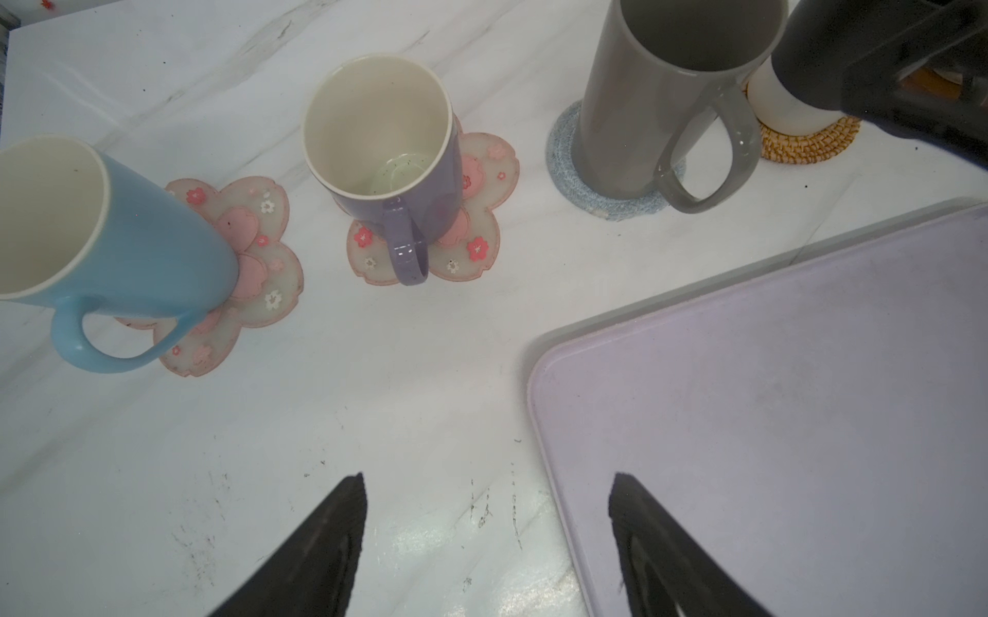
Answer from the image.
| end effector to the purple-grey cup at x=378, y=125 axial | 20.5 centimetres |
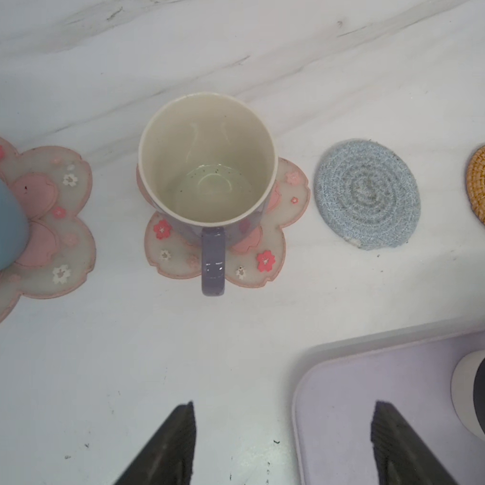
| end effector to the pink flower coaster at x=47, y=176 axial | 20.0 centimetres |
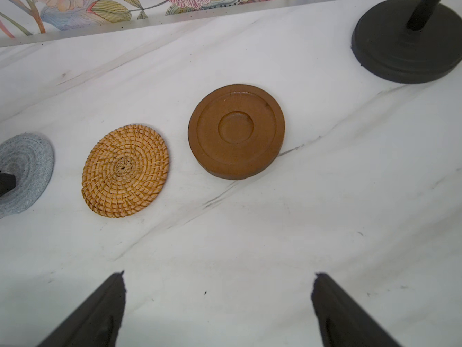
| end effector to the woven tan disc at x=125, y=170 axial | 17.1 centimetres |
